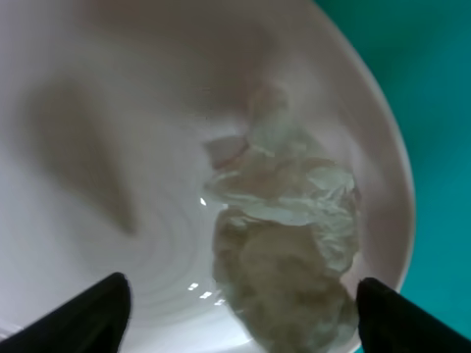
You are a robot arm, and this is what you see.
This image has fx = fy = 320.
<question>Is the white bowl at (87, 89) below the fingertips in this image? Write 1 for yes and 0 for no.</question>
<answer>0.</answer>
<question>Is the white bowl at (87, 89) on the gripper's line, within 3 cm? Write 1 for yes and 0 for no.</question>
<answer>0</answer>
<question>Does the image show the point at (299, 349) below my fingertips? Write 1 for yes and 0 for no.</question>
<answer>1.</answer>
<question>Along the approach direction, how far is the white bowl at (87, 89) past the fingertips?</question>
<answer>To be level with the white bowl at (87, 89), the gripper must still advance 0.6 in.</answer>
